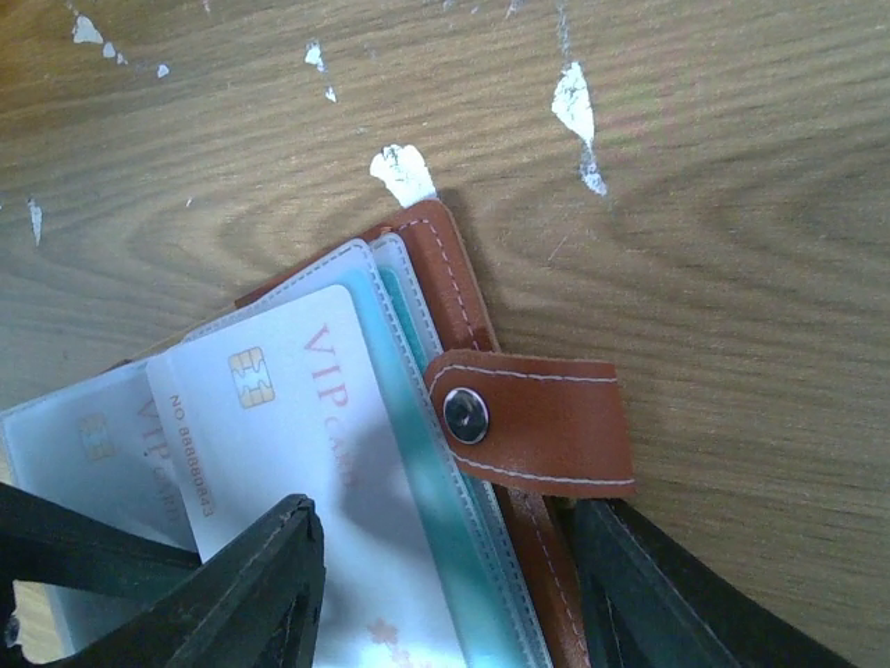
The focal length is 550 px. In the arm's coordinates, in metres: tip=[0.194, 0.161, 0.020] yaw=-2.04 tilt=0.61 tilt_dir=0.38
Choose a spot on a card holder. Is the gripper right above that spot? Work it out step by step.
Card holder: at (554, 441)
Spot straight below the gripper: (451, 522)
Gap right in the picture ≈ 0.019 m
Gap up in the picture ≈ 0.016 m
Picture right, in the arm's axes = (cos(yaw), sin(yaw)) = (cos(-2.04), sin(-2.04)) = (-0.452, -0.892)
Picture up, in the arm's axes = (-sin(yaw), cos(yaw)) = (0.892, -0.452)
Move = gap right · picture right + gap up · picture up = 0.019 · (-0.452, -0.892) + 0.016 · (0.892, -0.452) = (0.006, -0.024) m
Target = tip + move = (0.194, 0.161) + (0.006, -0.024) = (0.200, 0.137) m
Distance to move = √(0.006² + (-0.024)²) = 0.025 m
Lined up (within 0.02 m)? 0.025 ≥ 0.02, so no
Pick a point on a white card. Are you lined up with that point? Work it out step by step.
White card: at (270, 402)
Spot straight below the gripper: (451, 522)
Gap right in the picture ≈ -0.040 m
Gap up in the picture ≈ 0.018 m
Picture right, in the arm's axes = (cos(yaw), sin(yaw)) = (cos(-2.04), sin(-2.04)) = (-0.452, -0.892)
Picture up, in the arm's axes = (-sin(yaw), cos(yaw)) = (0.892, -0.452)
Move = gap right · picture right + gap up · picture up = -0.040 · (-0.452, -0.892) + 0.018 · (0.892, -0.452) = (0.034, 0.028) m
Target = tip + move = (0.194, 0.161) + (0.034, 0.028) = (0.228, 0.189) m
Distance to move = √(0.034² + 0.028²) = 0.044 m
Lined up (within 0.02 m)? 0.044 ≥ 0.02, so no
